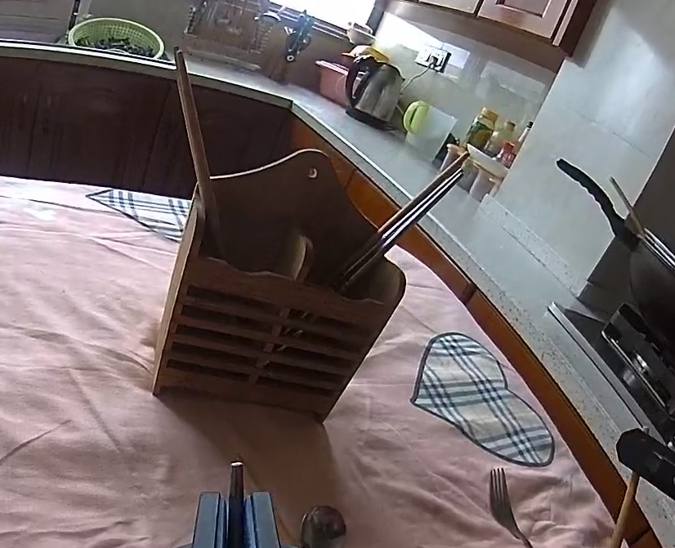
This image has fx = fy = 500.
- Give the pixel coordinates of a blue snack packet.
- Blue snack packet not visible.
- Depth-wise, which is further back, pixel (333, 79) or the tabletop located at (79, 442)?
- Pixel (333, 79).
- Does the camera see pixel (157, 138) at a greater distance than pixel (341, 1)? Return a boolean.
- False
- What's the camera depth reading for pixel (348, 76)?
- Approx. 1.82 m.
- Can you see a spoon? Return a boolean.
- True
